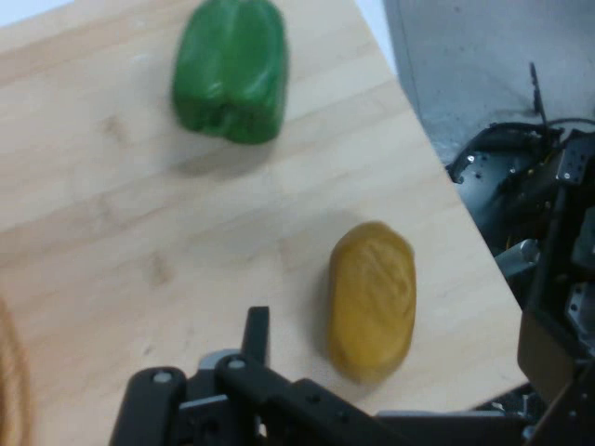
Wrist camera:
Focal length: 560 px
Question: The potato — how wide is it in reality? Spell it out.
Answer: two inches

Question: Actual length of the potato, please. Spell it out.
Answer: four inches

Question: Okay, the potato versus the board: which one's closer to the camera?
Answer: the potato

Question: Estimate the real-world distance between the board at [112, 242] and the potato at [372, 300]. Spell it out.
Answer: seven inches

